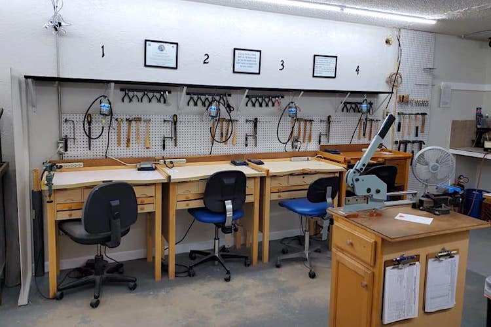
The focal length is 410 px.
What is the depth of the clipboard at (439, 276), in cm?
223.8
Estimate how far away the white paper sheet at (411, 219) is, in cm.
231.2
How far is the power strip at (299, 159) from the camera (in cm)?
430.5
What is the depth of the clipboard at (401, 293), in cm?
212.7
